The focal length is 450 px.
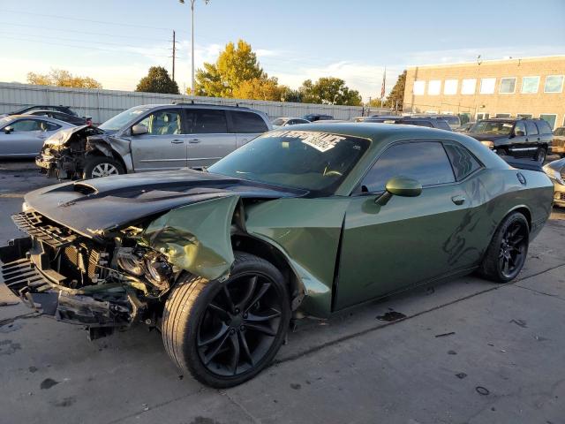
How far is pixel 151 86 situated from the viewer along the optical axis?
56.9 meters

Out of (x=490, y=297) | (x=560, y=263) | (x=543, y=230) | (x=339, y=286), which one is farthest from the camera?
(x=543, y=230)

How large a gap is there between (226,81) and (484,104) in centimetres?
2978

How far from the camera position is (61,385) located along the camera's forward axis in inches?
105

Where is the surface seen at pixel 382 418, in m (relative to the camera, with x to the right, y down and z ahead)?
(0.56, 1.15, 2.51)

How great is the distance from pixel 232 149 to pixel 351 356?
698 centimetres

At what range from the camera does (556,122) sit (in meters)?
44.1

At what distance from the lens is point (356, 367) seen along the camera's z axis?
301 centimetres

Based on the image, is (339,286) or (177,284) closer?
(177,284)

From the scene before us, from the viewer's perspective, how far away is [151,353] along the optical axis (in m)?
3.04

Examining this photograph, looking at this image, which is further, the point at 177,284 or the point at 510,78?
the point at 510,78

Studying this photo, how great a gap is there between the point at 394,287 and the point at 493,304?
51.3 inches

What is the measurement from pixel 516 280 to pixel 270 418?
11.8 ft

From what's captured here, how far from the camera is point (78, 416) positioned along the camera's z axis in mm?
2395

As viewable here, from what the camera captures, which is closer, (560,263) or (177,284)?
(177,284)

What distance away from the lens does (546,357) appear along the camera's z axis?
3.28 m

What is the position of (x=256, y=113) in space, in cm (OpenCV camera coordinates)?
(-59, -221, 1010)

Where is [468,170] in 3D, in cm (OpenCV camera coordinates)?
(171, -38, 413)

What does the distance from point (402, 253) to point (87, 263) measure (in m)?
2.22

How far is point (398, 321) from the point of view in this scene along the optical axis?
3727mm

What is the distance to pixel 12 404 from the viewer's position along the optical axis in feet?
8.09

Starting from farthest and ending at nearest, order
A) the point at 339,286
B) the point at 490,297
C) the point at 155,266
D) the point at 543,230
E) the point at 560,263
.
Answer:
the point at 543,230 > the point at 560,263 > the point at 490,297 > the point at 339,286 > the point at 155,266

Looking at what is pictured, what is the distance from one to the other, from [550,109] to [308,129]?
1919 inches
